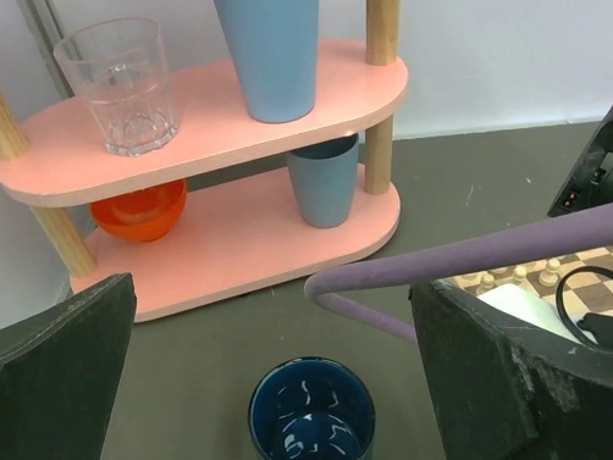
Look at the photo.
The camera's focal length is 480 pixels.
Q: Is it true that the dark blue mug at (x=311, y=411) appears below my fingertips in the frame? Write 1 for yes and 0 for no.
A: 1.
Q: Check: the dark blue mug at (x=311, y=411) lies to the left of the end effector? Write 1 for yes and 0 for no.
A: 0
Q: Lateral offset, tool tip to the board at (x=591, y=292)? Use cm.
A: Estimate: 29.8cm right.
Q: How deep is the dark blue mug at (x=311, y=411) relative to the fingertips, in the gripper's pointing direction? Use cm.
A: 5.2cm more.
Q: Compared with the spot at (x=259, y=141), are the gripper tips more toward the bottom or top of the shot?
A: The gripper tips are closer to the bottom edge than the spot at (x=259, y=141).
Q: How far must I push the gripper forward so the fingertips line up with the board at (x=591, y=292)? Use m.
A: Still 0.155m.
